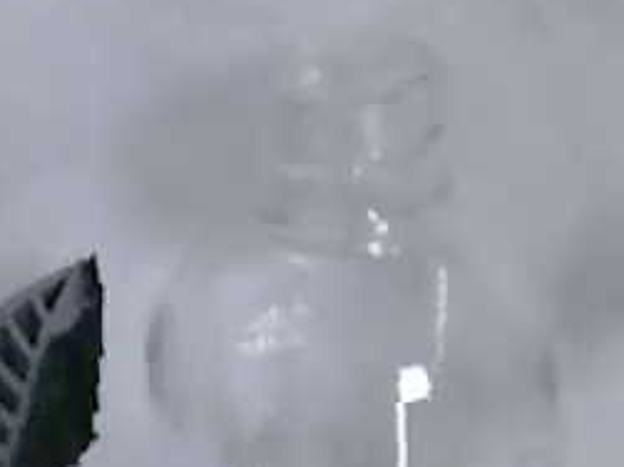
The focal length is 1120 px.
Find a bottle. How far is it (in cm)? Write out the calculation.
Pixel: (356, 433)
Edges: (150, 378), (555, 378)
Size in the image = 555 - 150 = 405 px
Real size ≈ 5.1 cm
Depth = focal length * real size / size in the image = 1120 * 5.1 / 405 = 14.1 cm
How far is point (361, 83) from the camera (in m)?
0.12
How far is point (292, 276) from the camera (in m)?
0.14
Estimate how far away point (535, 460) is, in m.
0.14
